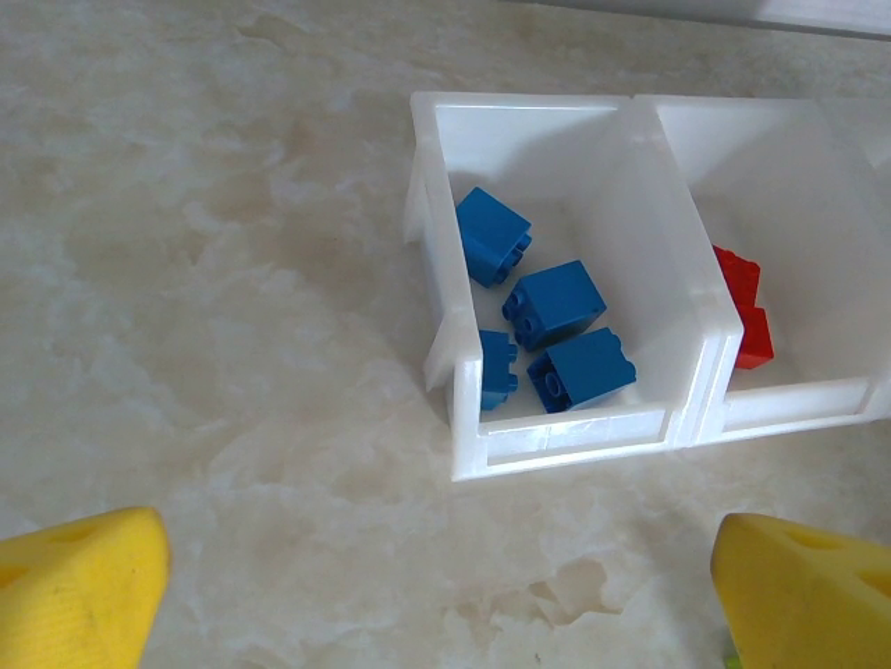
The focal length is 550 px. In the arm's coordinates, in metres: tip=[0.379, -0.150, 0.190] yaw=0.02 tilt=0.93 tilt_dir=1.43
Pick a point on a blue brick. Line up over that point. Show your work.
Blue brick: at (552, 305)
Where the gripper would land: (359, 579)
Offset right in the picture ~ 0.087 m
Offset up in the picture ~ 0.130 m
Picture right, in the arm's axes = (cos(yaw), sin(yaw)) = (cos(0.02), sin(0.02)) = (1.000, 0.020)
Picture up, in the arm's axes = (-sin(yaw), cos(yaw)) = (-0.020, 1.000)
Move = offset right * picture right + offset up * picture up = 0.087 * (1.000, 0.020) + 0.130 * (-0.020, 1.000) = (0.084, 0.132) m
Target = tip + move = (0.379, -0.150) + (0.084, 0.132) = (0.463, -0.018) m
Length of the move = sqrt(0.084**2 + 0.132**2) = 0.156 m
Lined up to begin with (within 0.02 m)? 0.156 >= 0.02, so no
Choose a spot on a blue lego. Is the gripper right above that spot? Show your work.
Blue lego: at (577, 370)
Where the gripper would land: (359, 579)
Offset right in the picture ~ 0.097 m
Offset up in the picture ~ 0.096 m
Picture right, in the arm's axes = (cos(yaw), sin(yaw)) = (cos(0.02), sin(0.02)) = (1.000, 0.020)
Picture up, in the arm's axes = (-sin(yaw), cos(yaw)) = (-0.020, 1.000)
Move = offset right * picture right + offset up * picture up = 0.097 * (1.000, 0.020) + 0.096 * (-0.020, 1.000) = (0.095, 0.098) m
Target = tip + move = (0.379, -0.150) + (0.095, 0.098) = (0.474, -0.052) m
Length of the move = sqrt(0.095**2 + 0.098**2) = 0.136 m
Lined up (within 0.02 m)? 0.136 >= 0.02, so no
